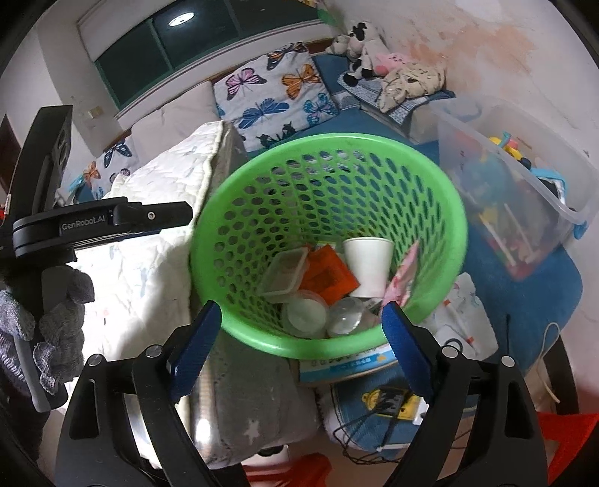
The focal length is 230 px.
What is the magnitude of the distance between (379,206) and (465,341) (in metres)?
0.305

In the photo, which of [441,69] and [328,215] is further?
[441,69]

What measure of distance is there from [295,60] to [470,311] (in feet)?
4.094

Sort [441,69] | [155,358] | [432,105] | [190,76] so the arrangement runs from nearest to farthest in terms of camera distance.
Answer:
[155,358]
[432,105]
[441,69]
[190,76]

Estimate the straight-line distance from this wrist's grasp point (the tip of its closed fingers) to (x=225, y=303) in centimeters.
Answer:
8.2

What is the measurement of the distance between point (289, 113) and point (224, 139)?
28.66 inches

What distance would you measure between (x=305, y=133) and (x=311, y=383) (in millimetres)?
1053

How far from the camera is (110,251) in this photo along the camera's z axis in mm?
301

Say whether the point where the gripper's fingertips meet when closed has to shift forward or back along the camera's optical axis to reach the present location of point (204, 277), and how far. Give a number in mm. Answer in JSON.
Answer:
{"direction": "forward", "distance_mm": 63}

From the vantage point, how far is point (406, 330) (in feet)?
0.271

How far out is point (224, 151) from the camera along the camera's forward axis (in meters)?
0.408

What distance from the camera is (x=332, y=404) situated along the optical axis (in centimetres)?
34.9

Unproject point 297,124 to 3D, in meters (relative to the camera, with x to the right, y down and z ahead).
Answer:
(-0.021, -0.595, 1.064)

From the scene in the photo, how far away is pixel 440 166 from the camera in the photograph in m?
0.518

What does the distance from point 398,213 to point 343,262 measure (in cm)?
10.6

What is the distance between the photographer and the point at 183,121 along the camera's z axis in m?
0.992

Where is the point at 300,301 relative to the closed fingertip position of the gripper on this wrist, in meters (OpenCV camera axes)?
(-0.002, 0.043, 0.172)

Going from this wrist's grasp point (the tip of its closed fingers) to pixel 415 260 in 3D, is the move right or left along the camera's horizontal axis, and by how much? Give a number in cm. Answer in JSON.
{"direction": "right", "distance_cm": 12.2}

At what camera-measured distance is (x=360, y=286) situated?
1.011 ft

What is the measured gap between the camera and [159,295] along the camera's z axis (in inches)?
7.81

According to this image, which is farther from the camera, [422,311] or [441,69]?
[441,69]

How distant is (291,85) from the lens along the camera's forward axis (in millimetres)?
967

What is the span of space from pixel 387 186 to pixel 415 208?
52 mm

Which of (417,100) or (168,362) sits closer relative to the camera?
(168,362)

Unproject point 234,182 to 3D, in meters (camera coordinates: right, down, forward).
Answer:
(-0.083, -0.073, 0.271)

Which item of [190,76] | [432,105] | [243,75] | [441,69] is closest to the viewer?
[432,105]

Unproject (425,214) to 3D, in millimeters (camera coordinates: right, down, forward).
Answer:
(142, -32, 235)
